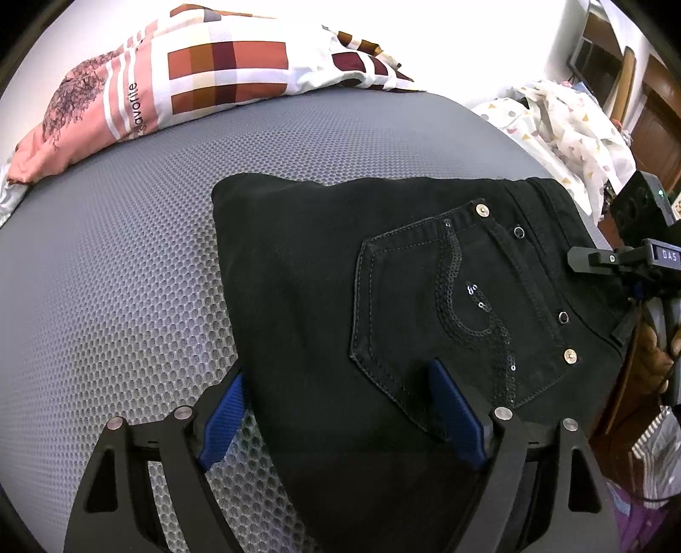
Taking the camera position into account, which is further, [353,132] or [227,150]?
[353,132]

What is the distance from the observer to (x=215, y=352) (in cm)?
12.4

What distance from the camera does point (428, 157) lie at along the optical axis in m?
0.26

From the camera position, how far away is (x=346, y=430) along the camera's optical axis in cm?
9.6

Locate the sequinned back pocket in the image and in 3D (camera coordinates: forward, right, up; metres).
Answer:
[447,306], at (0.126, 0.055, -0.010)

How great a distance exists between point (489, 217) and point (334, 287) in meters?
0.11

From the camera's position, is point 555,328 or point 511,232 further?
point 511,232

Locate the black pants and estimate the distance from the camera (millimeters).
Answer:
(383, 276), 129 millimeters

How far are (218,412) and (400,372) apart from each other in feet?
0.25

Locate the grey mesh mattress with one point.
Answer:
[127, 263]

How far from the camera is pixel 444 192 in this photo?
0.15 meters

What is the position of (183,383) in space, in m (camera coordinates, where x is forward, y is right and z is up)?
(0.111, -0.082, -0.050)

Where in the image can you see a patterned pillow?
[170,81]

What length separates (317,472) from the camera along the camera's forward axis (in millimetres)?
88

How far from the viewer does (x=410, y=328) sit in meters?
0.12

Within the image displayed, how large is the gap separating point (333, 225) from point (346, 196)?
0.02 metres

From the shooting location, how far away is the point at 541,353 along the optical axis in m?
0.11

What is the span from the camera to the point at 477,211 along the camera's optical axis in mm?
148

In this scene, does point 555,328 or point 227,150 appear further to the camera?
point 227,150

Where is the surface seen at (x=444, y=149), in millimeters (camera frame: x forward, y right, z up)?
(285, 135, 178)

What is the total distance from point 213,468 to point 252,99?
16.20 inches
